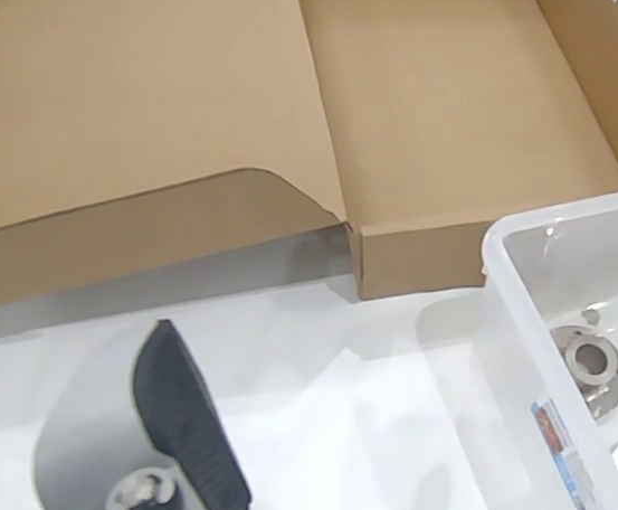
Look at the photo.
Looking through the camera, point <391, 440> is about 268 mm away.
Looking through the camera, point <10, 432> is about 284 mm away.
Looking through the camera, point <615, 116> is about 371 mm away.
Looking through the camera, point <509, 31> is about 450 mm away.
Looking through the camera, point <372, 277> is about 295 mm away.
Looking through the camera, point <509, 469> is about 254 mm away.
